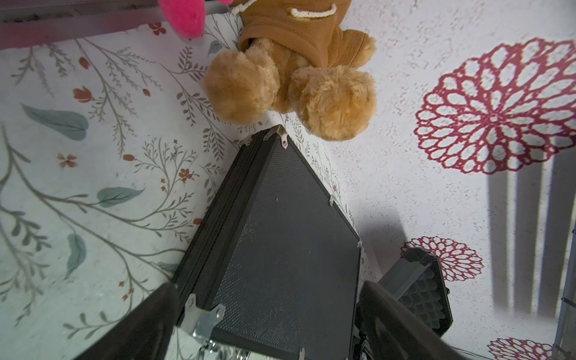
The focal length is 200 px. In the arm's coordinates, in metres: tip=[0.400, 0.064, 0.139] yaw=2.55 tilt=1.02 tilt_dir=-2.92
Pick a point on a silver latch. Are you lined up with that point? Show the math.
Silver latch: at (201, 320)
Where the gripper would land if it went straight down: (166, 260)
Gap right in the image ≈ 0.001 m
Gap up in the image ≈ -0.029 m
Image right, in the arm's axes = (cos(yaw), sin(yaw)) = (cos(2.55), sin(2.55)) = (-0.830, 0.558)
Image up, in the arm's axes = (-sin(yaw), cos(yaw)) = (-0.558, -0.830)
Move = gap right * image right + gap up * image up = 0.001 * (-0.830, 0.558) + (-0.029) * (-0.558, -0.830) = (0.015, 0.025) m
Target = tip + move = (0.400, 0.064) + (0.015, 0.025) = (0.415, 0.089) m
Distance to move = sqrt(0.015^2 + 0.025^2) = 0.029 m
Lined up (within 0.02 m)? 0.029 >= 0.02, so no
